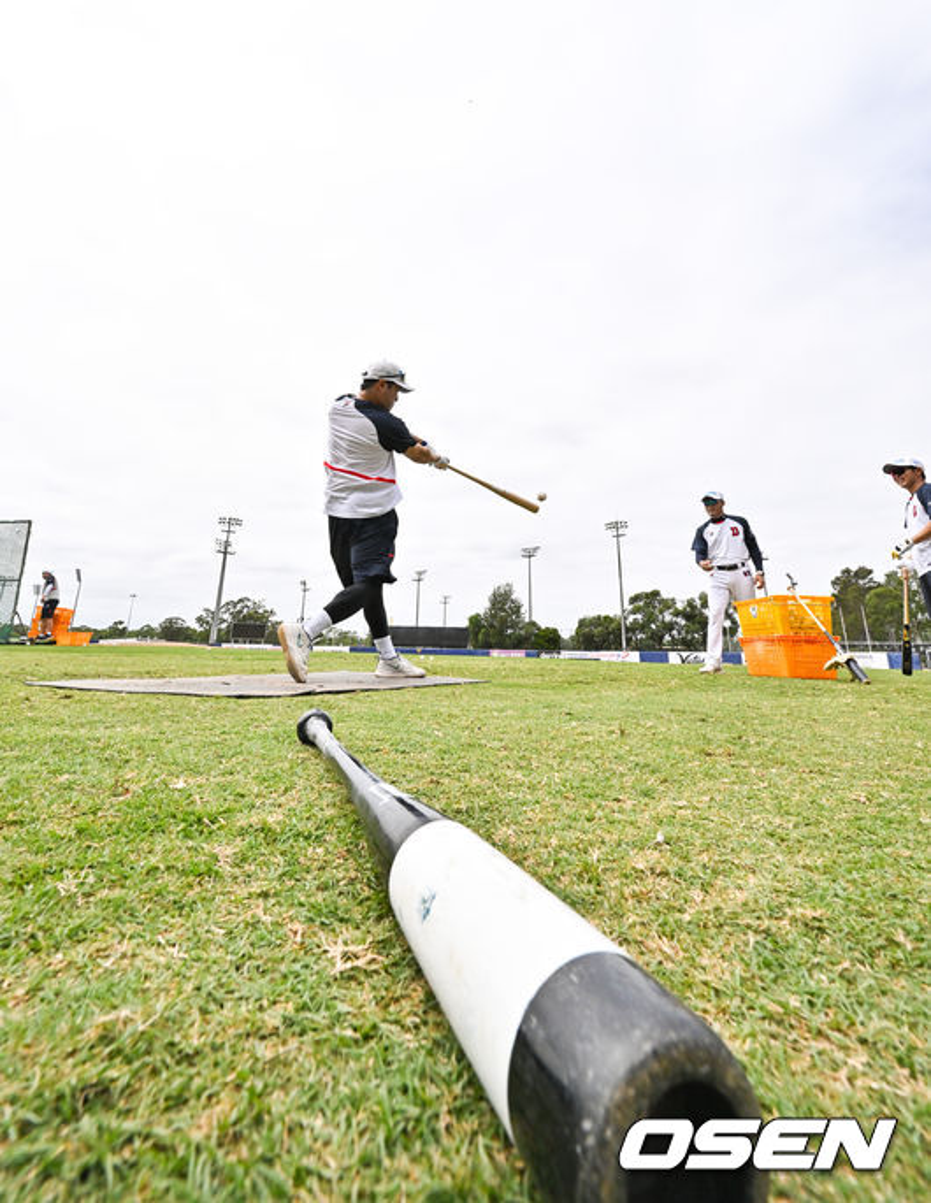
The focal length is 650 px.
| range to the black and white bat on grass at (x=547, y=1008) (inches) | 12 |
